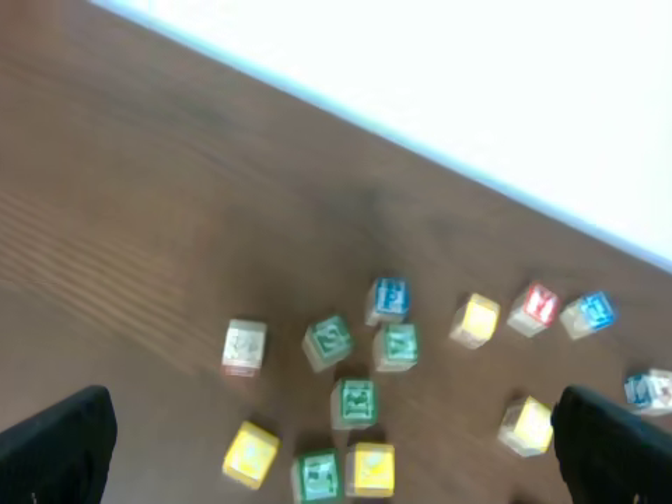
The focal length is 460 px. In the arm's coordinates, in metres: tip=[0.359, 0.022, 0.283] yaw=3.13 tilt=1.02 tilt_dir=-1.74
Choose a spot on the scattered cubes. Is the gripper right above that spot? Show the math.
Scattered cubes: pixel (356, 401)
Spot straight below the gripper: (233, 492)
Offset right in the image ≈ 0.088 m
Offset up in the image ≈ 0.066 m
Image right, in the arm's axes = (cos(yaw), sin(yaw)) = (cos(3.13), sin(3.13)) = (-1.000, 0.012)
Image up, in the arm's axes = (-sin(yaw), cos(yaw)) = (-0.012, -1.000)
Move = offset right · image right + offset up · image up = 0.088 · (-1.000, 0.012) + 0.066 · (-0.012, -1.000) = (-0.089, -0.065) m
New position = tip + move = (0.359, 0.022) + (-0.089, -0.065) = (0.270, -0.043) m
Length of the move = √((-0.089)² + (-0.065)²) = 0.110 m
Lined up (within 0.02 m)? 0.110 ≥ 0.02, so no
